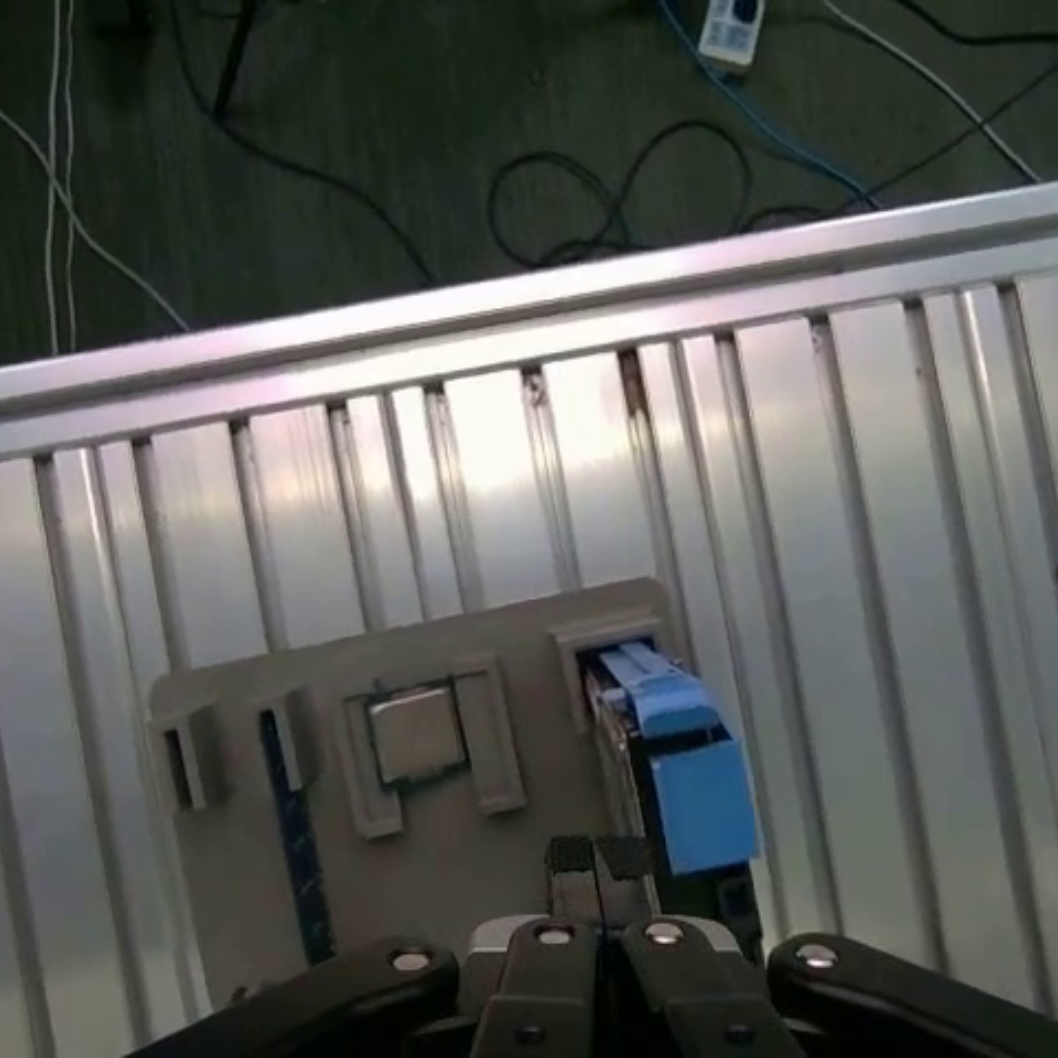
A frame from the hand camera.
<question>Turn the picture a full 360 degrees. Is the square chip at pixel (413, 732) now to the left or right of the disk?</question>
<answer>Left.</answer>
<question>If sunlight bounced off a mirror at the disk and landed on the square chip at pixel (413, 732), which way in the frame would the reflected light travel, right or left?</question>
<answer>Left.</answer>
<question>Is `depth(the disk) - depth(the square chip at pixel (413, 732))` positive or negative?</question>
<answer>Negative.</answer>
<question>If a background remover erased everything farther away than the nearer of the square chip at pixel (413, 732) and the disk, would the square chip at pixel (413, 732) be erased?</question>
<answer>Yes.</answer>
